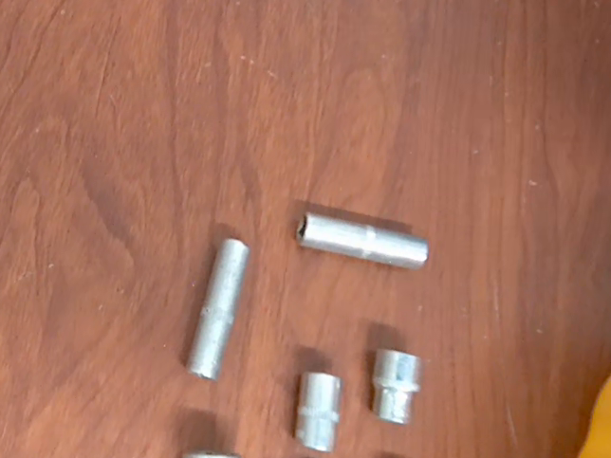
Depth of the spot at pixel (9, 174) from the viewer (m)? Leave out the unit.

0.218

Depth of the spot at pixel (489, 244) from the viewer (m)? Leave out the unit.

0.279

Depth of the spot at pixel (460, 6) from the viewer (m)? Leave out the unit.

0.300

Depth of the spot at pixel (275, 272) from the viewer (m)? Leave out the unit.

0.246

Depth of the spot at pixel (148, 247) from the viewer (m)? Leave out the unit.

0.231

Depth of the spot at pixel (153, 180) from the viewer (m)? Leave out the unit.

0.237

